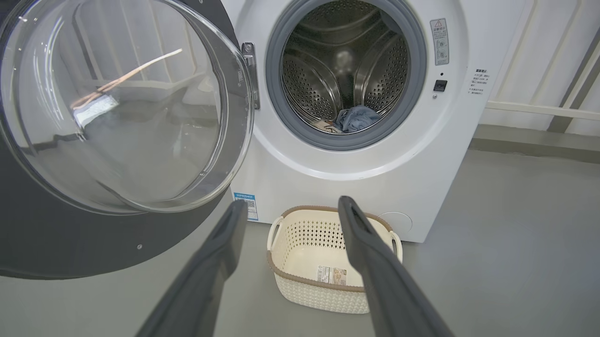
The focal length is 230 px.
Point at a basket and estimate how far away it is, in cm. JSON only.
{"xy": [307, 258], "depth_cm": 60.6}
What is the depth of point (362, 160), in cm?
54.1
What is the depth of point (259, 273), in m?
0.570
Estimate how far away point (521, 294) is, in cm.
50.9
